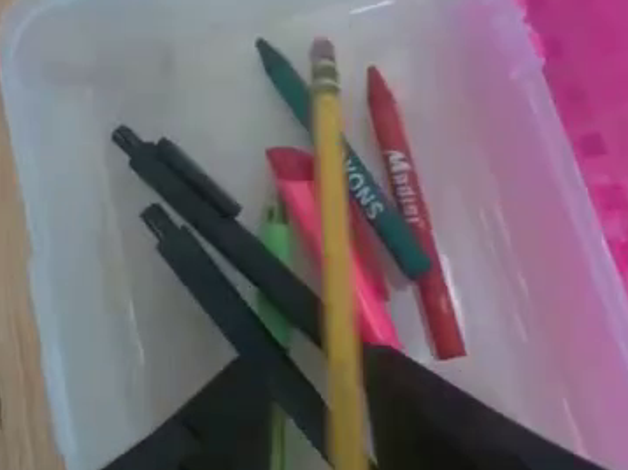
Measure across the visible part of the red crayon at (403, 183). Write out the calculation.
Actual span ≈ 8.9 cm
Edges: (371, 67), (451, 356)
Span in pixels = √((451 − 371)² + (356 − 67)²) = 300 px
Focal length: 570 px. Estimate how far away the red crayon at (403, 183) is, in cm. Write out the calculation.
Depth = focal length × actual span ÷ span in pixels = 570 × 8.9 ÷ 300 = 16.9 cm
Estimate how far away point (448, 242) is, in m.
0.166
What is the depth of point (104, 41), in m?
0.167
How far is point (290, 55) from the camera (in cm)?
17.9
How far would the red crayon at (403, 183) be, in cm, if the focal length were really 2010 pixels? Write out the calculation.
Depth = focal length × actual span ÷ span in pixels = 2010 × 8.9 ÷ 300 = 59.6 cm
